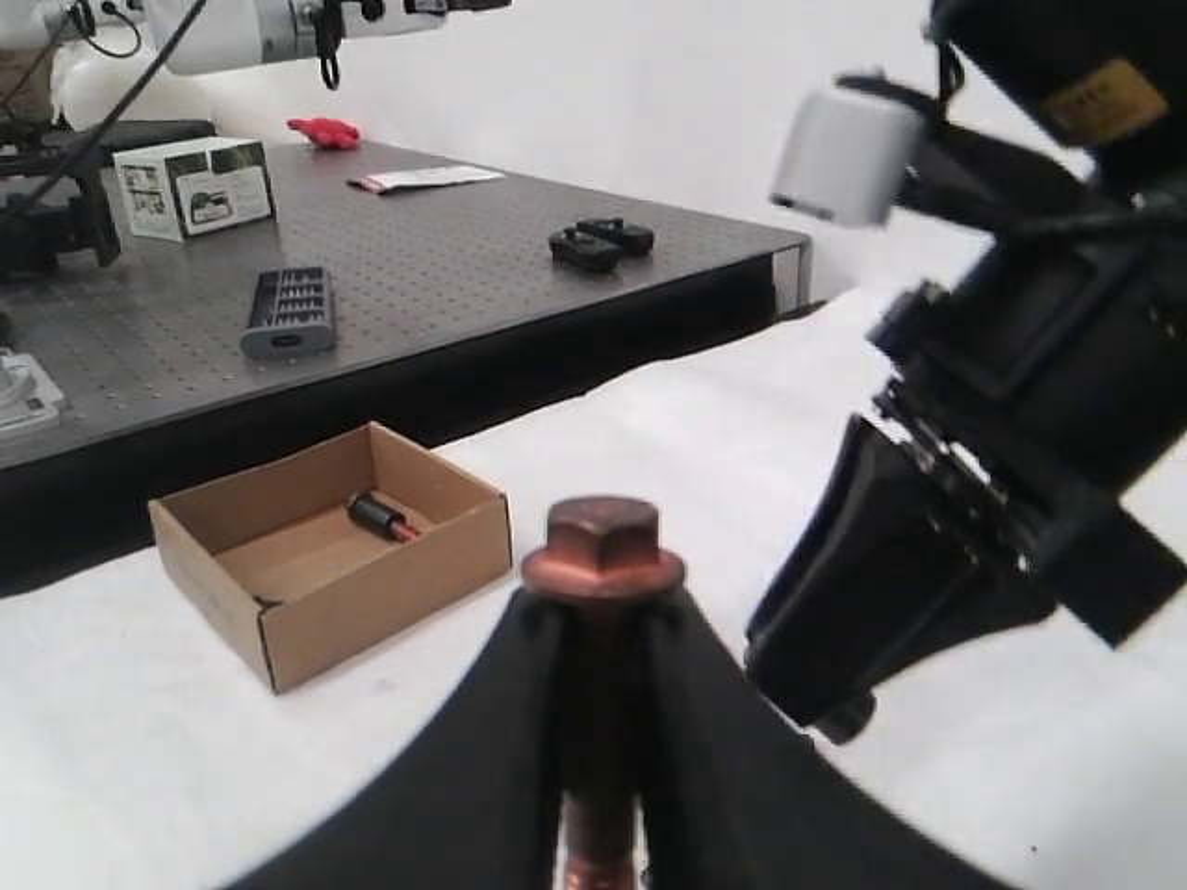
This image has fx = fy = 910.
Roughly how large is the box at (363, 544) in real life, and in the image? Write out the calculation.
Physical span: about 17.0 cm
Edges: (195, 604), (503, 496)
Span in the image = sqrt((503 - 195)^2 + (604 - 496)^2) = 326 px
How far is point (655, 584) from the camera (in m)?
0.103
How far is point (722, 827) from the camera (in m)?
0.067
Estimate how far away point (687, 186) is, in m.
1.101
